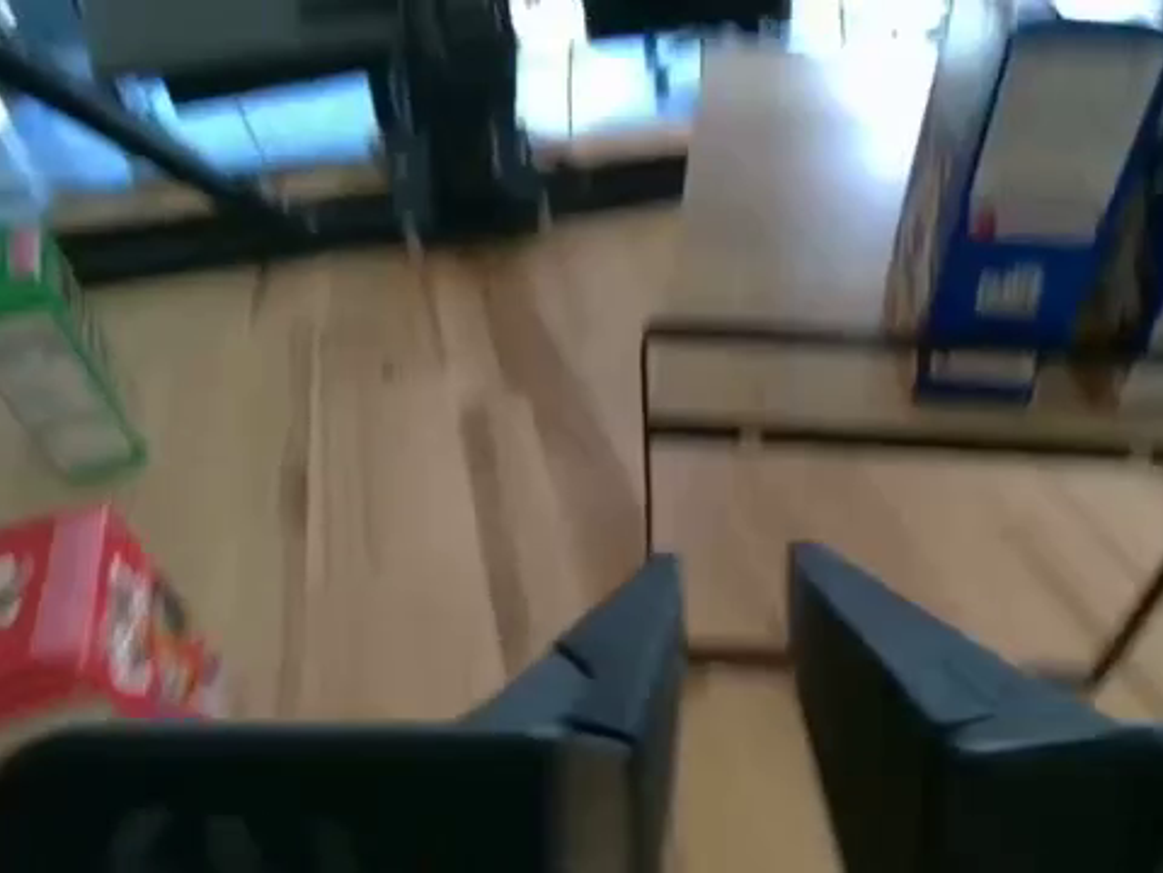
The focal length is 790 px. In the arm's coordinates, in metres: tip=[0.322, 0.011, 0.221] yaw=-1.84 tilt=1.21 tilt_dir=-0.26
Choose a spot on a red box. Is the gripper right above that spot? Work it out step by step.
Red box: pixel (64, 646)
Where the gripper would land: below the picture
Error right in the picture ~ -0.188 m
Error up in the picture ~ 0.061 m
Picture right, in the arm's axes = (cos(yaw), sin(yaw)) = (cos(-1.84), sin(-1.84)) = (-0.266, -0.964)
Picture up, in the arm's axes = (-sin(yaw), cos(yaw)) = (0.964, -0.266)
Move = error right * picture right + error up * picture up = -0.188 * (-0.266, -0.964) + 0.061 * (0.964, -0.266) = (0.109, 0.165) m
Target = tip + move = (0.322, 0.011) + (0.109, 0.165) = (0.431, 0.176) m
Length of the move = sqrt(0.109**2 + 0.165**2) = 0.198 m
Lined up (within 0.02 m)? 0.198 >= 0.02, so no
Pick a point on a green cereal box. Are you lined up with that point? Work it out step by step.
Green cereal box: pixel (10, 301)
Where the gripper would land: below the picture
Error right in the picture ~ -0.328 m
Error up in the picture ~ 0.255 m
Picture right, in the arm's axes = (cos(yaw), sin(yaw)) = (cos(-1.84), sin(-1.84)) = (-0.266, -0.964)
Picture up, in the arm's axes = (-sin(yaw), cos(yaw)) = (0.964, -0.266)
Move = error right * picture right + error up * picture up = -0.328 * (-0.266, -0.964) + 0.255 * (0.964, -0.266) = (0.333, 0.248) m
Target = tip + move = (0.322, 0.011) + (0.333, 0.248) = (0.655, 0.259) m
Length of the move = sqrt(0.333**2 + 0.248**2) = 0.415 m
Lined up (within 0.02 m)? 0.415 >= 0.02, so no
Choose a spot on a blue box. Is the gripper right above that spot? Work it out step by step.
Blue box: pixel (1050, 81)
Where the gripper would land: below the picture
Error right in the picture ~ 0.089 m
Error up in the picture ~ 0.144 m
Picture right, in the arm's axes = (cos(yaw), sin(yaw)) = (cos(-1.84), sin(-1.84)) = (-0.266, -0.964)
Picture up, in the arm's axes = (-sin(yaw), cos(yaw)) = (0.964, -0.266)
Move = error right * picture right + error up * picture up = 0.089 * (-0.266, -0.964) + 0.144 * (0.964, -0.266) = (0.115, -0.124) m
Target = tip + move = (0.322, 0.011) + (0.115, -0.124) = (0.437, -0.113) m
Length of the move = sqrt(0.115**2 + (-0.124)**2) = 0.169 m
Lined up (within 0.02 m)? 0.169 >= 0.02, so no
